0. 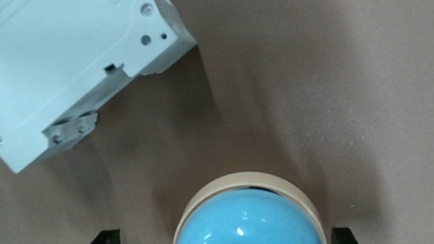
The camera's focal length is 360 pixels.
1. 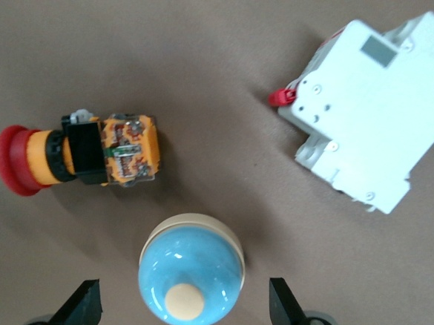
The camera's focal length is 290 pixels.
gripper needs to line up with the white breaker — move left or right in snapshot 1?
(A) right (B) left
A

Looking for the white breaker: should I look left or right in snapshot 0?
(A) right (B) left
B

